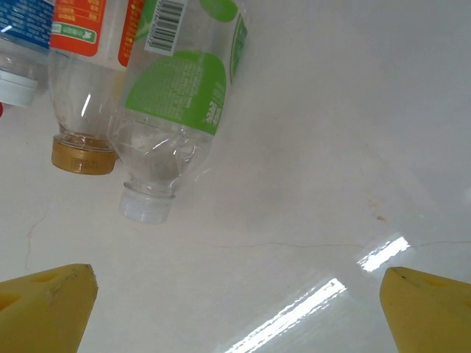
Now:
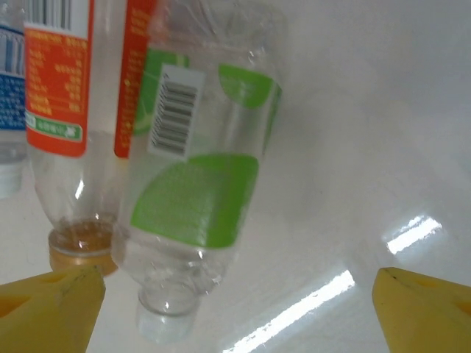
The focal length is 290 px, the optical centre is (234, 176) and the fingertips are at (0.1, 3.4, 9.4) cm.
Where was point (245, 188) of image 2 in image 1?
[214, 85]
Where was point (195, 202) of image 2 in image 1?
[176, 87]
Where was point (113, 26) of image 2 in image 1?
out of view
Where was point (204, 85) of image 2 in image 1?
[188, 2]
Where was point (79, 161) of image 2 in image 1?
[90, 60]
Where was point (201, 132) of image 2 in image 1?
[184, 37]
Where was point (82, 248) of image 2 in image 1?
[85, 142]
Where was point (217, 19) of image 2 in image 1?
out of view
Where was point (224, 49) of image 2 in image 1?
out of view
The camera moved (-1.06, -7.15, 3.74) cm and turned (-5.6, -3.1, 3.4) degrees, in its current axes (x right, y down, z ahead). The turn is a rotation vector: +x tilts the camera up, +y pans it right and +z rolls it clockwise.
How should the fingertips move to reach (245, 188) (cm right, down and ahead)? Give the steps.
In image 1: (214, 85)
Lens distortion: small
With the camera's turn undone = (214, 85) rotated by (5.6, 3.1, -3.4) degrees = (223, 54)
Shift in y = 54 - 188 = -134 px
Pixels from centre = 54 - 176 = -122 px
Depth = (focal length × move down - pixels from centre × move ahead) / shift = (290 × (-7.15) - (-122) × 3.74) / (-134) = (-2073.5 - (-456.28)) / (-134) = -1617.22 / (-134) = 12.1 cm
Right of the camera = (x - centre x) × depth / focal length = (245 - 234) × 12.1 / 290 = 0.5 cm
Down from the camera = (y - centre y) × depth / focal length = (188 - 176) × 12.1 / 290 = 0.5 cm
From the fingertips = (right, down, depth) - fingertips = (0.5, 0.5, 12.1) - (0.1, 3.4, 9.4) = (0.4, -2.9, 2.7) cm
If I closed now, would that point be between the fingertips? no
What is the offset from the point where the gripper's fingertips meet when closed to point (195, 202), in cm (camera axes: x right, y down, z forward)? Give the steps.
In image 1: (176, 87)
Lens distortion: small
With the camera's turn undone = (176, 87) rotated by (5.6, 3.1, -3.4) degrees = (184, 59)
Shift in y = 59 - 202 = -143 px
Pixels from centre = 59 - 176 = -117 px
Depth = (focal length × move down - pixels from centre × move ahead) / shift = (290 × (-7.15) - (-117) × 3.74) / (-143) = (-2073.5 - (-437.58)) / (-143) = -1635.92 / (-143) = 11.4 cm
Right of the camera = (x - centre x) × depth / focal length = (195 - 234) × 11.4 / 290 = -1.5 cm
Down from the camera = (y - centre y) × depth / focal length = (202 - 176) × 11.4 / 290 = 1.0 cm
From the fingertips = (right, down, depth) - fingertips = (-1.5, 1.0, 11.4) - (0.1, 3.4, 9.4) = (-1.6, -2.4, 2.0) cm
If I closed now, would that point be between the fingertips? no
